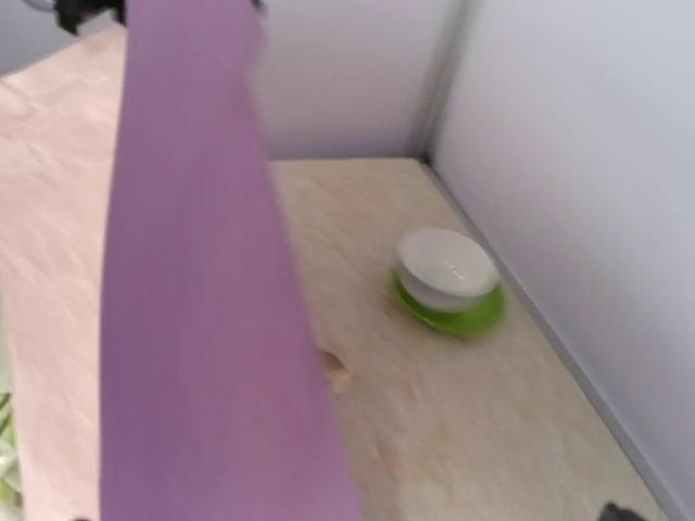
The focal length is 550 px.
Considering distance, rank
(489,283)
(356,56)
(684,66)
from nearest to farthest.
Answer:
1. (684,66)
2. (489,283)
3. (356,56)

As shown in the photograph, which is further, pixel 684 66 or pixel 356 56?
pixel 356 56

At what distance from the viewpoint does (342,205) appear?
32.46 inches

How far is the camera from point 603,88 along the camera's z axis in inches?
24.07

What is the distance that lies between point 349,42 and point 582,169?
1.337 ft

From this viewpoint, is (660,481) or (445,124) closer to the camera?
(660,481)

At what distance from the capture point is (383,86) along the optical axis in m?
0.905

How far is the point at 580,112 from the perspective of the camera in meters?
0.650

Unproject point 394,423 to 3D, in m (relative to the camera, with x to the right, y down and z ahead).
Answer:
(0.054, 0.167, 0.554)

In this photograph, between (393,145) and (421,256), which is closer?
(421,256)

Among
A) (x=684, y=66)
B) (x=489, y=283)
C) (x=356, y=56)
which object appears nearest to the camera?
(x=684, y=66)

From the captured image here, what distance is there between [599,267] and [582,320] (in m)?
0.077

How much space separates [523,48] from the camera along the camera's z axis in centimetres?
73.2

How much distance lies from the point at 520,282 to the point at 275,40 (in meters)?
0.508

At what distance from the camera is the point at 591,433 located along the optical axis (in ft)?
1.916

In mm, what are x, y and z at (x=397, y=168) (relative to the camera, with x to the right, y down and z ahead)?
(95, -158, 936)

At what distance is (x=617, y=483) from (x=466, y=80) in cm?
63.3

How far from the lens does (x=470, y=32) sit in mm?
839

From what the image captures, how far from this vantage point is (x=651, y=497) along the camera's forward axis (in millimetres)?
529

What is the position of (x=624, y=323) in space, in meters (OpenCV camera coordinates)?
(0.335, 0.074, 0.612)

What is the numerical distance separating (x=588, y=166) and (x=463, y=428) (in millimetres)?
352

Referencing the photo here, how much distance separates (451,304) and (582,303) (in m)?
0.184

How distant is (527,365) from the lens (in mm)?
648
